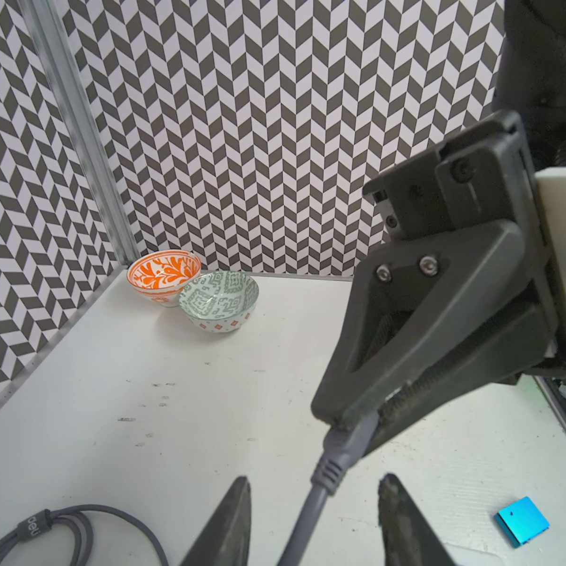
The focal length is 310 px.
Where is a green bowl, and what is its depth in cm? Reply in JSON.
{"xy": [218, 299], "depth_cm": 52.1}
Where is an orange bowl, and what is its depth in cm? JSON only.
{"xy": [158, 276], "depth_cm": 54.6}
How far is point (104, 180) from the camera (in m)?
0.555
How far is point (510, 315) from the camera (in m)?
0.107
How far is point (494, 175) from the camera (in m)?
0.099
